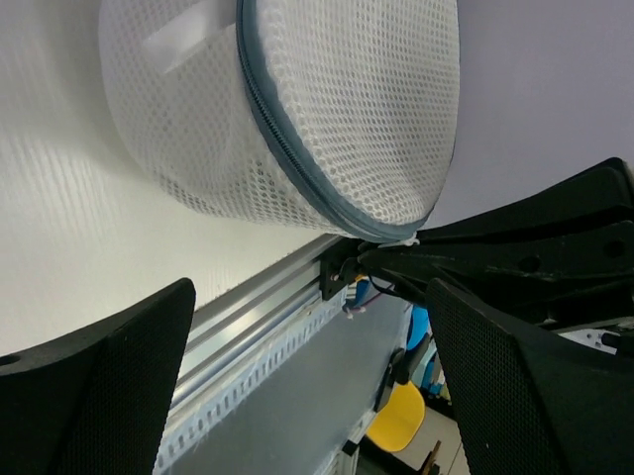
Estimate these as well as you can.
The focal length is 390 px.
Compute the depth of the spot at pixel (x=604, y=180) in camera coordinates. [metres]
0.173 m
Report the depth value at the spot at pixel (x=553, y=390). [metres]
0.070 m
If you measured from the camera, would the spot at pixel (x=546, y=93) or the spot at pixel (x=110, y=418) be closer?
The spot at pixel (x=110, y=418)
Based on this photo, what's the distance between the spot at pixel (x=414, y=346) and the spot at pixel (x=110, y=418), in metres?
0.956 m
